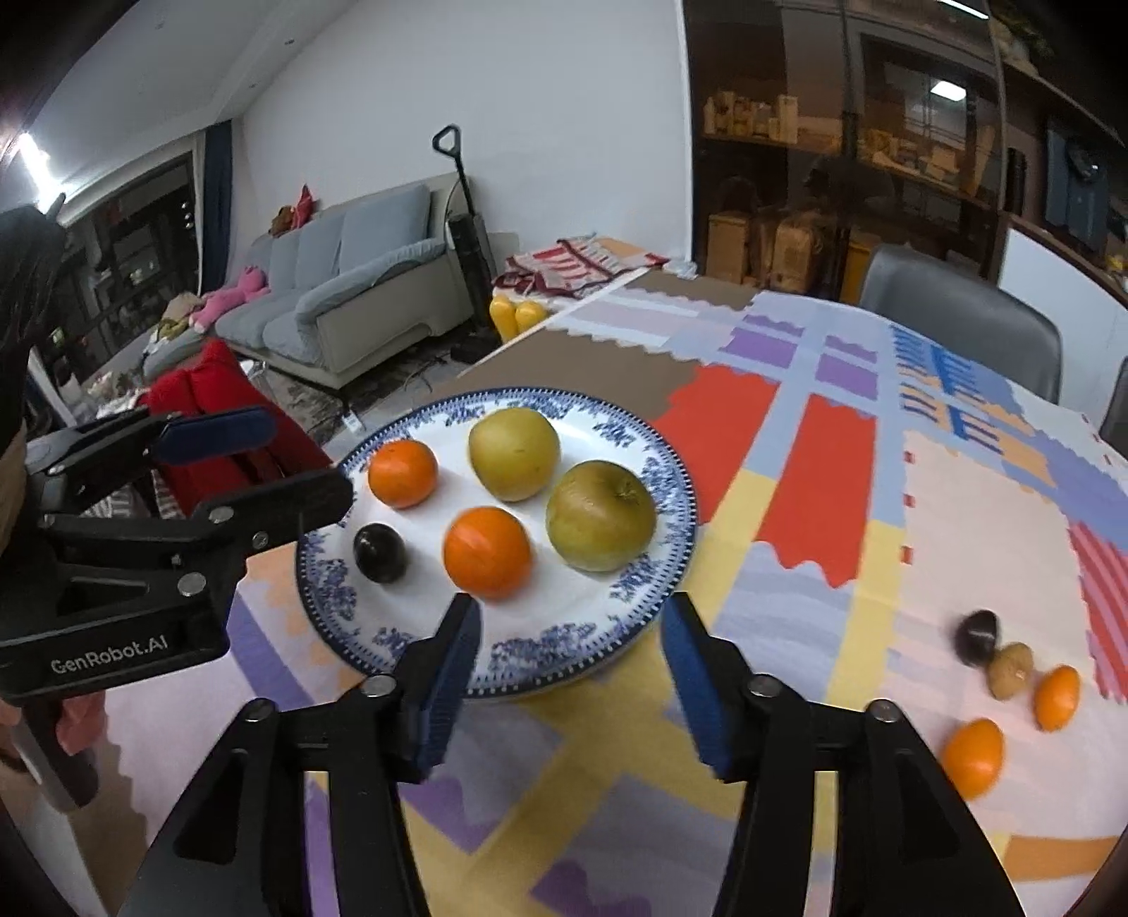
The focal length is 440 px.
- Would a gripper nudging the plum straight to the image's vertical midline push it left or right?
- right
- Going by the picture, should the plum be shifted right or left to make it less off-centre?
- right
